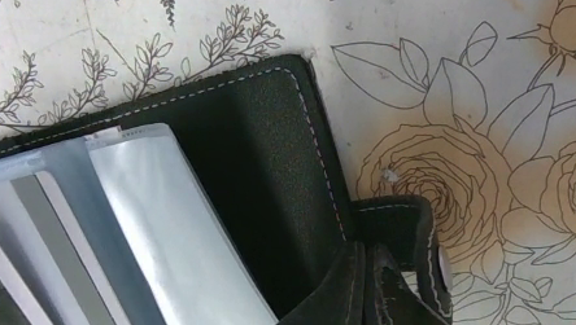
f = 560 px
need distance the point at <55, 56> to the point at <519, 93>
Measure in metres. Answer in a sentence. The segment joining the point at <55, 56> and the point at <519, 93> has a length of 0.132 m.
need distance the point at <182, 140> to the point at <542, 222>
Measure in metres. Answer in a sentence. The segment joining the point at <182, 140> and the point at <542, 222> has a length of 0.098 m.
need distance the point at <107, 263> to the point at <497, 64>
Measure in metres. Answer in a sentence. The segment joining the point at <107, 263> and the point at <497, 64> has a length of 0.130 m.
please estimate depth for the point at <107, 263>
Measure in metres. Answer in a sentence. The distance from the camera to the point at <107, 263> comes out to 0.182 m.
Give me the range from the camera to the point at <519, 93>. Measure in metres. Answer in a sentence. The point at <519, 93> has a depth from the camera of 0.124 m.
